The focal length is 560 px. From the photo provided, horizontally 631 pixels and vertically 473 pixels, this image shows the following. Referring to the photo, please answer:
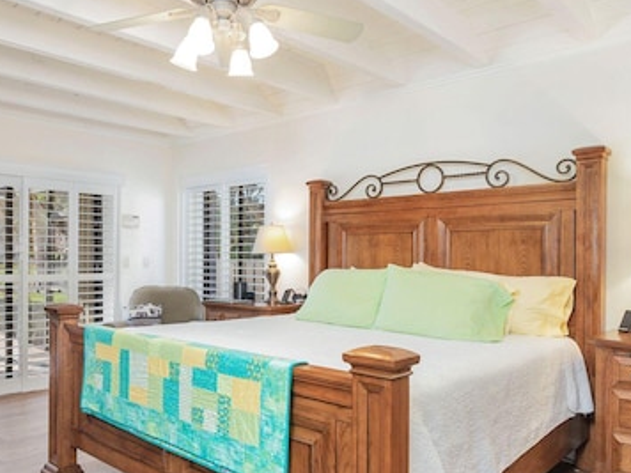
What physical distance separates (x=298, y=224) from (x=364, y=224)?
791 millimetres

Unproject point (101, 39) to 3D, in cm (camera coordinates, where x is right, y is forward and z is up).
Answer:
(-140, 365, 128)

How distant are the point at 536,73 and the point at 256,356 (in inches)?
104

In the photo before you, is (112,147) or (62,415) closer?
(62,415)

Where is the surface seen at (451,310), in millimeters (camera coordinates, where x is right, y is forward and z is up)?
(692, 2936, -390)

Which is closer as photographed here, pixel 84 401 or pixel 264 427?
pixel 264 427

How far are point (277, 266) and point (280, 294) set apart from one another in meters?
0.26

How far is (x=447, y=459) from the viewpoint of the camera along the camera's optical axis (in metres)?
1.85

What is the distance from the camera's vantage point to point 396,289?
10.7ft

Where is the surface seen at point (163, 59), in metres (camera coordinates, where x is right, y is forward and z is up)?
(-1.09, 4.02, 1.26)

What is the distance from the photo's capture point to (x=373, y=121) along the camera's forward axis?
4.40 m

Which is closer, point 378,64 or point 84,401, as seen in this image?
point 84,401

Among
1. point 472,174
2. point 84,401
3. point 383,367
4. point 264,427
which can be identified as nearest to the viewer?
point 383,367

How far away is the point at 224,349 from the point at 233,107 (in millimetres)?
3188

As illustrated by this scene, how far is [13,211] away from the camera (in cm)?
471

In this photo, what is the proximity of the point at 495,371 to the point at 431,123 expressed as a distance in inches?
88.2

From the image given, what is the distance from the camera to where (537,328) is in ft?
10.3

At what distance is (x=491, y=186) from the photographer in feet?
12.3

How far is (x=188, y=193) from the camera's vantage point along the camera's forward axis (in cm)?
589

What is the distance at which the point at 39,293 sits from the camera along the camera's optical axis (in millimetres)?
4813

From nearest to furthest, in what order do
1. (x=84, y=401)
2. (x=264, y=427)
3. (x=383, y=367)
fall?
(x=383, y=367) < (x=264, y=427) < (x=84, y=401)

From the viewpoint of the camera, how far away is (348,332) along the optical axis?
10.4 feet

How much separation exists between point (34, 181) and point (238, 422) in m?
3.77
